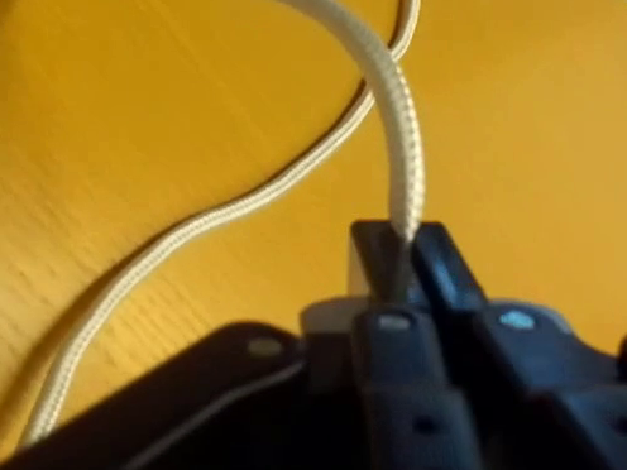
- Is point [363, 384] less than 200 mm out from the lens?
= yes
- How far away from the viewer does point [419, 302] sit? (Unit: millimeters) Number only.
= 143
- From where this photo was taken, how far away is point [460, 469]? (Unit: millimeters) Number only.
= 94
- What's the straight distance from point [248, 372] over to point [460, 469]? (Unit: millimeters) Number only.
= 32
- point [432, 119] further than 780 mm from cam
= no
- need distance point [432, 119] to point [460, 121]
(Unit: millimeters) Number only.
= 27
